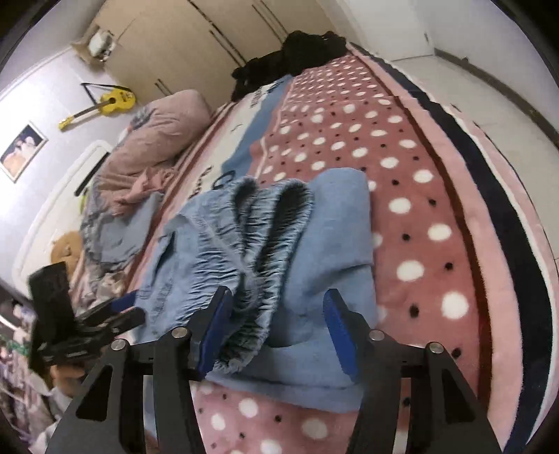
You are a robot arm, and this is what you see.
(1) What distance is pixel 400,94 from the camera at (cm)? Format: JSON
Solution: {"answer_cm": 25.9}
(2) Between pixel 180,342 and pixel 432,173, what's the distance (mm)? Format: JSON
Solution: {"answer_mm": 229}
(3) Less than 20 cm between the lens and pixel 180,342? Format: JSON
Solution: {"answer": true}
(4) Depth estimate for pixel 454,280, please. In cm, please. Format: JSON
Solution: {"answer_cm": 10.7}
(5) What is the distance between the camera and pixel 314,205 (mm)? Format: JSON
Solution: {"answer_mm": 159}
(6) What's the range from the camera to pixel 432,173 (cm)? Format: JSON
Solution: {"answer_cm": 15.8}
